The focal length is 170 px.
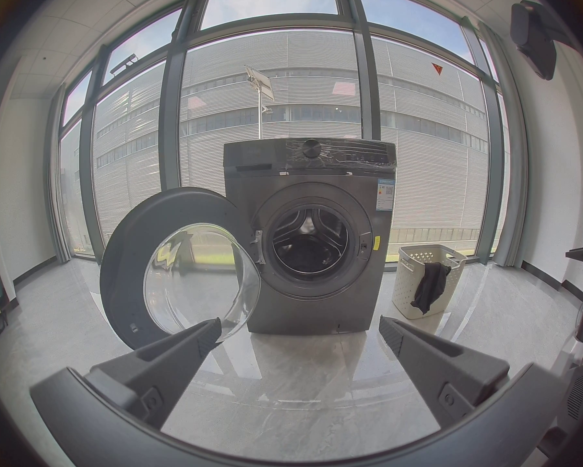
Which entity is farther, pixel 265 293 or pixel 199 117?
pixel 199 117

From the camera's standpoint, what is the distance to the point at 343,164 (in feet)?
1.644

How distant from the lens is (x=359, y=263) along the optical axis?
0.610 metres

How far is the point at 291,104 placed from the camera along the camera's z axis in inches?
39.49

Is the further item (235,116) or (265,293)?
(235,116)

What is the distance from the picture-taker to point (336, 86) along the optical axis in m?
0.937

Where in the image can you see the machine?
[309, 233]

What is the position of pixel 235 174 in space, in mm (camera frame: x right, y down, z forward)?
(-186, -196, 535)

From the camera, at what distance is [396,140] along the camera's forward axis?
1.010 meters

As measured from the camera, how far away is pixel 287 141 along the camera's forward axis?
1.637 ft

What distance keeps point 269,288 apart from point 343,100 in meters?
1.281

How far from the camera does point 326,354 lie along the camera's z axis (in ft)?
2.065

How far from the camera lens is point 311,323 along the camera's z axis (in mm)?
699

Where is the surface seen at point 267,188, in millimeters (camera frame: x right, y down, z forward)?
(-81, -149, 545)

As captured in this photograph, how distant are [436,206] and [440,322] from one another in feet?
3.106

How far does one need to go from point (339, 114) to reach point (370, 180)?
32.24 inches

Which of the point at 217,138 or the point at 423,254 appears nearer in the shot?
the point at 423,254

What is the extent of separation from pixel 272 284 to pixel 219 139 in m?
1.107
